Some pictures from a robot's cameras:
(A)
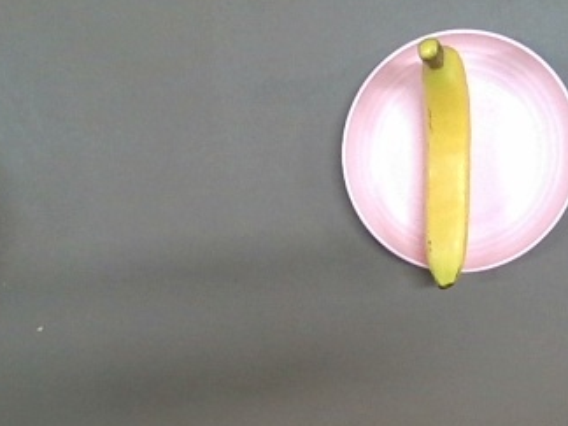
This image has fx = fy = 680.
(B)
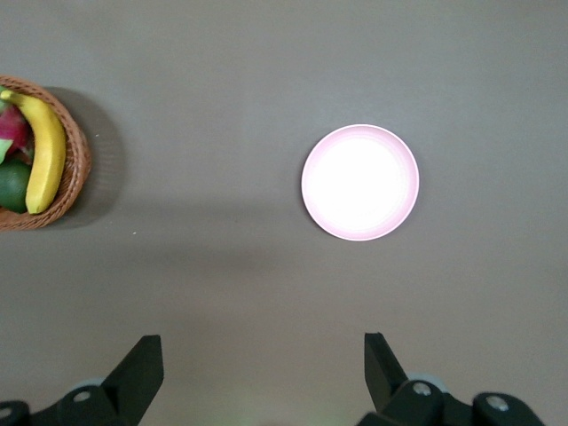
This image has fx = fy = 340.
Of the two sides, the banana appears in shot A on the right.
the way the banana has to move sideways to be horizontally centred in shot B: right.
